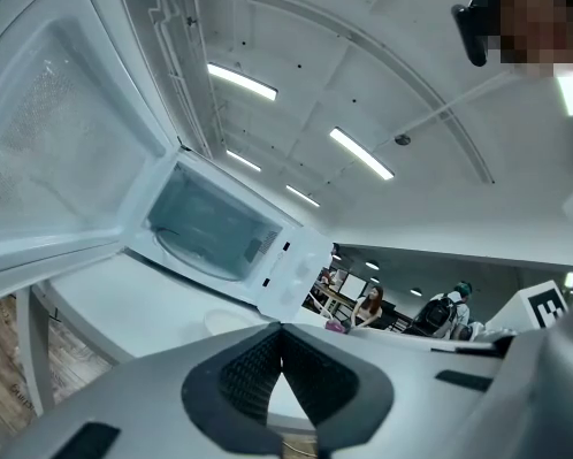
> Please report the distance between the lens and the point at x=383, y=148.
Somewhere near 293.1 centimeters.
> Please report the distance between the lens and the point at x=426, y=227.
Somewhere near 286.6 centimeters.
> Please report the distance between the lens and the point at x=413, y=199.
Somewhere near 322.8 centimeters.
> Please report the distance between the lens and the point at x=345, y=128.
Somewhere near 310.7 centimeters.
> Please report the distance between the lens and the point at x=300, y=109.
Somewhere near 321.1 centimeters.
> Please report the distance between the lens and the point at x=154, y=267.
Somewhere near 30.7 centimeters.
